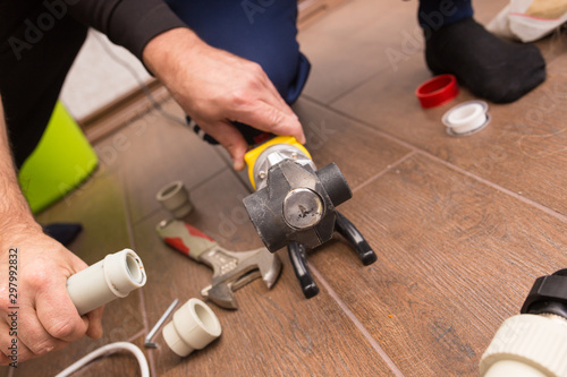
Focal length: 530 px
Input: distance from the adjustable wrench located at column 221, row 262 to the white pipe fitting located at column 106, row 281?
Output: 0.196 meters
Input: Using depth, how far is the white tape roll located at column 466, row 118 from point column 341, row 250?
Output: 0.250 meters
Input: Is the white tape roll located at column 466, row 118 nearer the camera than the white pipe fitting located at column 106, row 281, or is it the reverse?
Output: the white pipe fitting
